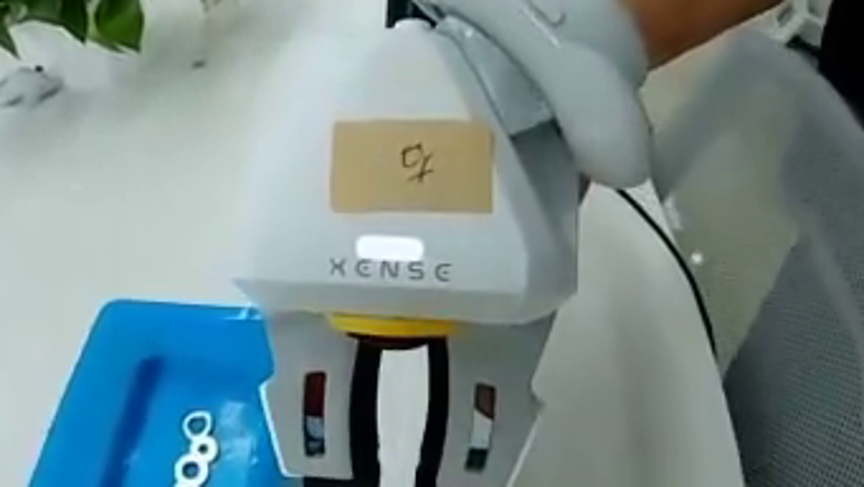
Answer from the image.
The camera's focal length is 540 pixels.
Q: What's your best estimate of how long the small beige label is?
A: 2.5cm.
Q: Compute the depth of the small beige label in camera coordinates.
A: 8.2cm.
